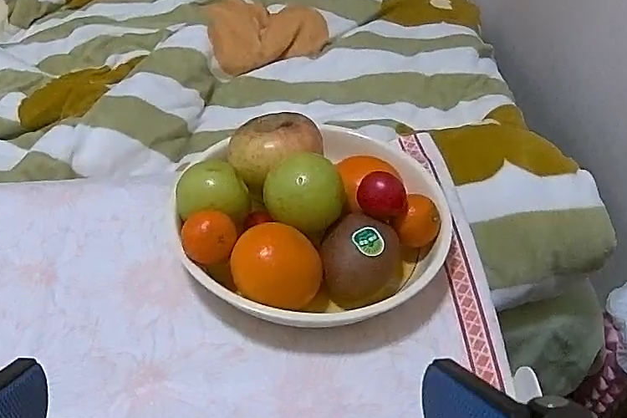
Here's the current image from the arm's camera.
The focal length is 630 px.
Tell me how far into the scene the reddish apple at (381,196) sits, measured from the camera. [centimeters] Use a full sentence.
The camera sees the reddish apple at (381,196) at a depth of 40.5 cm.
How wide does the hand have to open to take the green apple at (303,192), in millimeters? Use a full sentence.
The width across the green apple at (303,192) works out to 54 mm.
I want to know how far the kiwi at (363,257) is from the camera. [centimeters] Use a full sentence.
From the lens, the kiwi at (363,257) is about 38.9 cm away.
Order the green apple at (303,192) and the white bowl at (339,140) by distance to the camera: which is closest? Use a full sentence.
Of the white bowl at (339,140) and the green apple at (303,192), the one nearer the lens is the green apple.
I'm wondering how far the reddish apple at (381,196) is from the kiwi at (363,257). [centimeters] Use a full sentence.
distance from the kiwi at (363,257) to the reddish apple at (381,196) is roughly 4.4 cm
